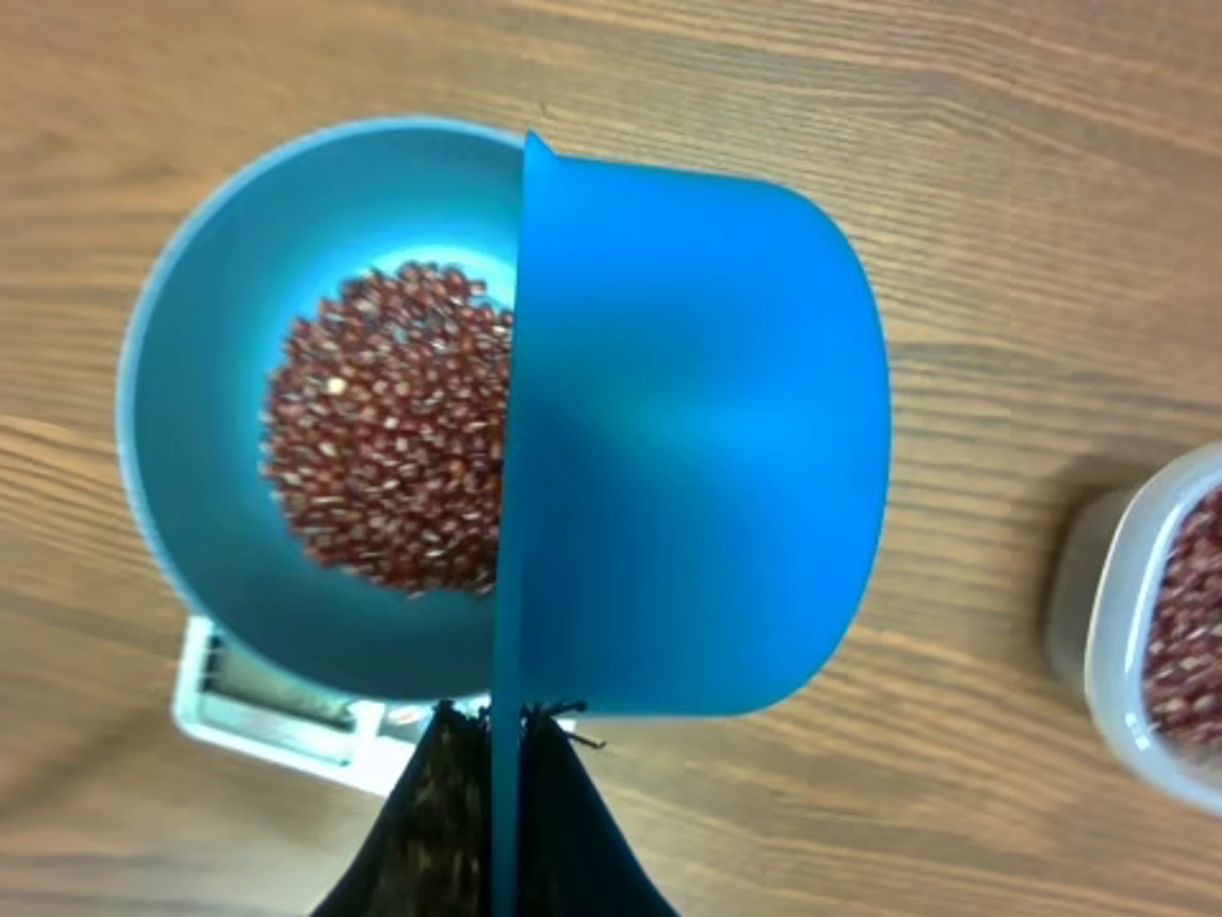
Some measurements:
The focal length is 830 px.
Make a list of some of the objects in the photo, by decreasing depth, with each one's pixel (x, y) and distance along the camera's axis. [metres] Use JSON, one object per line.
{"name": "white kitchen scale", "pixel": [227, 699], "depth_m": 0.326}
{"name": "blue bowl", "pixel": [215, 309], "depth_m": 0.263}

